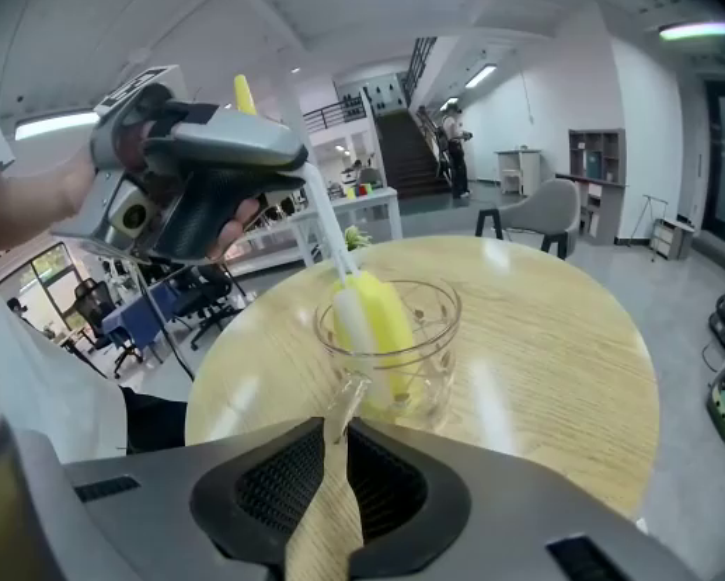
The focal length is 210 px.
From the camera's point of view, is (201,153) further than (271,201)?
No

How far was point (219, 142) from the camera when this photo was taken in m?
0.090

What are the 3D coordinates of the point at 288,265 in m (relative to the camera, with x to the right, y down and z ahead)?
(-1.072, -0.369, 2.960)

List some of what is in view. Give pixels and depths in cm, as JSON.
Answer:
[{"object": "stiff brush", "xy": [380, 324], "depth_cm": 10.4}]

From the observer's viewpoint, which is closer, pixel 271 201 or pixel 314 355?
pixel 271 201

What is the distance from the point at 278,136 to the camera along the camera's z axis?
3.98 inches

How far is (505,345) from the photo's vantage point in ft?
0.587

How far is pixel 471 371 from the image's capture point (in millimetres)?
165

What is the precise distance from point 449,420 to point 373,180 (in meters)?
4.223

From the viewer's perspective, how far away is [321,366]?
208 mm

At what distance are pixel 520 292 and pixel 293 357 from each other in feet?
0.962

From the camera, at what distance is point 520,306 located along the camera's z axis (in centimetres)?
22.0

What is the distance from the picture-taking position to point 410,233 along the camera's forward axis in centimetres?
301.3

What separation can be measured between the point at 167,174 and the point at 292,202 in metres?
2.544

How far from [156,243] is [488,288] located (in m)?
0.354

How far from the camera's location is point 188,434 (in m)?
0.141

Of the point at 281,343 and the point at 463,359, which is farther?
the point at 281,343

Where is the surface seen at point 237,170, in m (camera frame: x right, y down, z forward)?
(-0.075, -0.076, 0.111)
